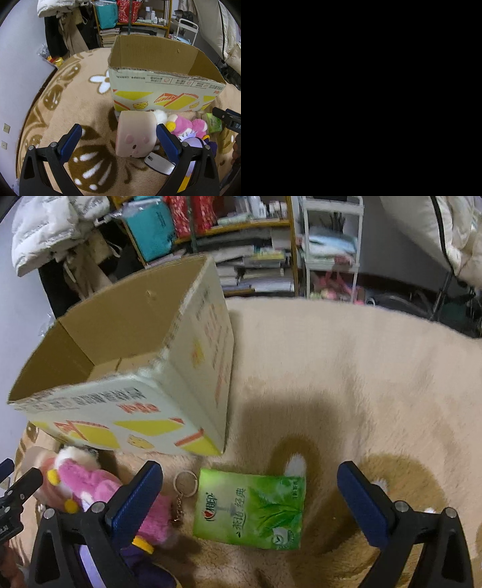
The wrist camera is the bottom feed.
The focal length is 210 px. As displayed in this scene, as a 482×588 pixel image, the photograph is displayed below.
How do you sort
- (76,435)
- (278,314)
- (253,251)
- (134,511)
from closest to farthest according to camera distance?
(134,511) < (76,435) < (278,314) < (253,251)

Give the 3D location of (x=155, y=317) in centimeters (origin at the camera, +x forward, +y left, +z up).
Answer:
(21.0, 9.8, 8.5)

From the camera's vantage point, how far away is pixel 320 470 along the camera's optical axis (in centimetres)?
14.0

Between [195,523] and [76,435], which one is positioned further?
[76,435]

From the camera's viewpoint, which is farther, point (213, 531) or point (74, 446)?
point (74, 446)

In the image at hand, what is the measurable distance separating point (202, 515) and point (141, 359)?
8.30 inches

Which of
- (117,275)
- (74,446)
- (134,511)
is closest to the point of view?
(134,511)

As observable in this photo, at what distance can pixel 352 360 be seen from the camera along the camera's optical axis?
0.605 feet

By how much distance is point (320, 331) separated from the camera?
219 millimetres

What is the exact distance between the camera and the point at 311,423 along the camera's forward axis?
16.2 cm

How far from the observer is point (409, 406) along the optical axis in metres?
0.144

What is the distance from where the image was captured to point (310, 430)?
0.520 ft

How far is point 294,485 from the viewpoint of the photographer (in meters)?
0.122

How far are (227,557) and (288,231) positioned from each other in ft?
3.164

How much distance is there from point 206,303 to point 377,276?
122.0cm

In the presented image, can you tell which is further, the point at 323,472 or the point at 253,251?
the point at 253,251

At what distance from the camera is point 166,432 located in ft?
0.409

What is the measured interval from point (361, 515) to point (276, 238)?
3.109ft

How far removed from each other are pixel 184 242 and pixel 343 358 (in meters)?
0.881

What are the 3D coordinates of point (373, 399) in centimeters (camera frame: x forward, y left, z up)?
(15.6, -11.8, -0.6)

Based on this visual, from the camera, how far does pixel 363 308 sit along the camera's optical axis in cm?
23.6

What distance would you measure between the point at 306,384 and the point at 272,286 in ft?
2.659

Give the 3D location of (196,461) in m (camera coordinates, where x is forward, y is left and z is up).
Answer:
(0.163, 0.038, -0.058)
